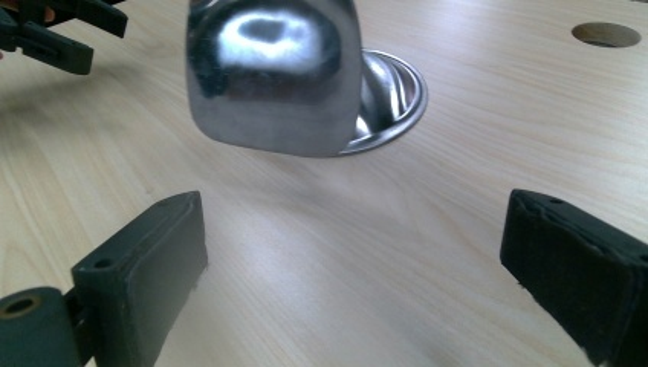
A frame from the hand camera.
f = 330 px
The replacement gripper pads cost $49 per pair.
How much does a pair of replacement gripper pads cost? A pair of replacement gripper pads costs $49.
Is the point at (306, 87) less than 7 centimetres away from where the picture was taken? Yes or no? No.
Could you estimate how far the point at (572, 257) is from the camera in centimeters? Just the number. 7.2
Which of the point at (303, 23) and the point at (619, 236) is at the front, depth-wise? point at (619, 236)
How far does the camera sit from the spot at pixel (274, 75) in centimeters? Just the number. 14.0
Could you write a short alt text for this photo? Open black gripper jaws over a pale wood-look surface, with a shiny metal object in front of them.
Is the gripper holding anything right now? No, nothing between its jaws
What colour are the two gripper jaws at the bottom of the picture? The gripper jaws are black.
